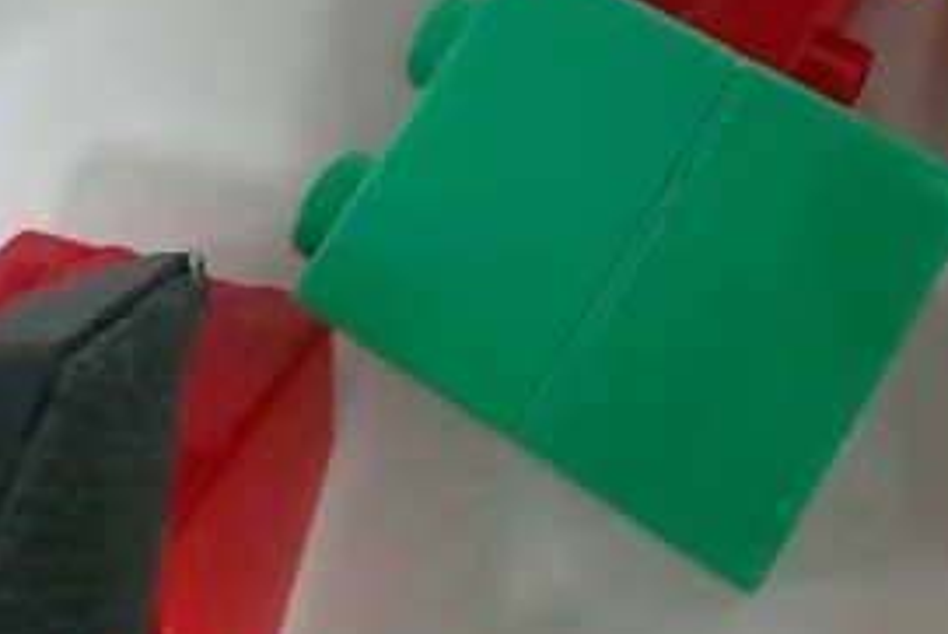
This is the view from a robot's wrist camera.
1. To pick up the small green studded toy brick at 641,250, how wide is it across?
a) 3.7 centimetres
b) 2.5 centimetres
a)
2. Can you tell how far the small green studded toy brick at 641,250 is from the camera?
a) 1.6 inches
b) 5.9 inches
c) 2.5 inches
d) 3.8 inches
d)
